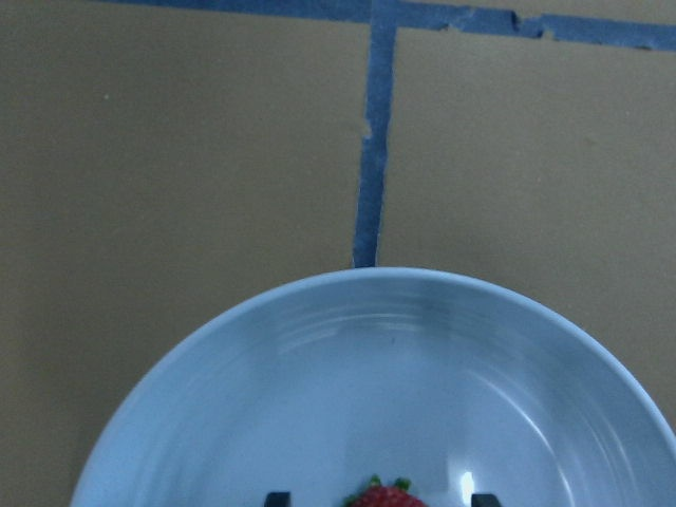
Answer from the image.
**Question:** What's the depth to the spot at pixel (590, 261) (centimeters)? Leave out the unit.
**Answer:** 17.5

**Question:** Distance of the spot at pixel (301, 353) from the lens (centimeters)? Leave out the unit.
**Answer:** 16.3

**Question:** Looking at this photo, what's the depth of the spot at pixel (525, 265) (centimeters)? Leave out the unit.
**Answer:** 17.4

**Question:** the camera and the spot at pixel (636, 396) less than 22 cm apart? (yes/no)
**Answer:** Yes

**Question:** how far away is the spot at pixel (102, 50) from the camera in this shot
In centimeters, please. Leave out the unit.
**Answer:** 17.3

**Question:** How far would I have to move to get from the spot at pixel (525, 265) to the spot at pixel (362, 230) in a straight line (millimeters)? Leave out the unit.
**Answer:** 59

